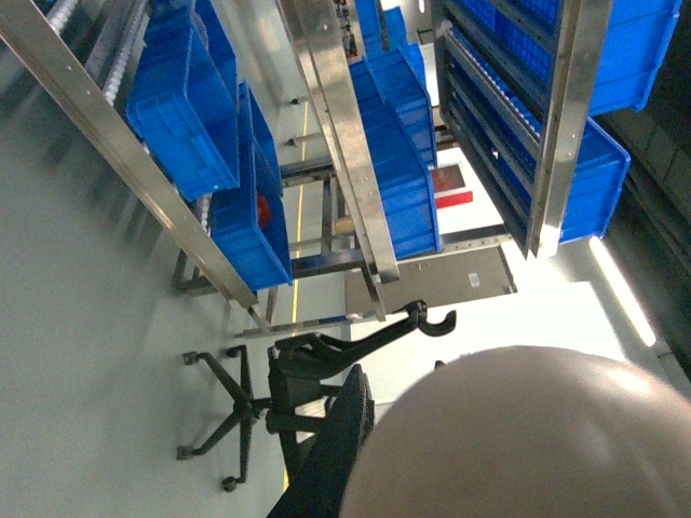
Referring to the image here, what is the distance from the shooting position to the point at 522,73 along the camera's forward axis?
49.54 inches

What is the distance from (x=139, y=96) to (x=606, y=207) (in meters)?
1.399

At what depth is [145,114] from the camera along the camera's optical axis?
1108 millimetres

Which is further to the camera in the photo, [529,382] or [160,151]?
[160,151]

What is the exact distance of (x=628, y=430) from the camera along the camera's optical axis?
0.201ft

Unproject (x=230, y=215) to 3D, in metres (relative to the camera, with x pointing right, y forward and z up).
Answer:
(-0.419, 1.436, 0.179)

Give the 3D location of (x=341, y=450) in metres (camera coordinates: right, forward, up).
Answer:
(-0.003, 0.084, -0.035)

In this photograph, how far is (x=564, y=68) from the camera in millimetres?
967

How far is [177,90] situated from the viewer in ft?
3.548

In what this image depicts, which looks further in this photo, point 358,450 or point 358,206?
point 358,206

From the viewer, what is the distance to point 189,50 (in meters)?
1.204

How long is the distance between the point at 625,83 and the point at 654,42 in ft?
0.335

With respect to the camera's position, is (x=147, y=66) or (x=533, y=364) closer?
(x=533, y=364)

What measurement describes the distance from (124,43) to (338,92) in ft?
2.252

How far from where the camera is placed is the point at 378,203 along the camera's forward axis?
1.299 metres

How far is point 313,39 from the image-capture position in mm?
904

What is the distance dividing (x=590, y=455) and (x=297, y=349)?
1782 millimetres
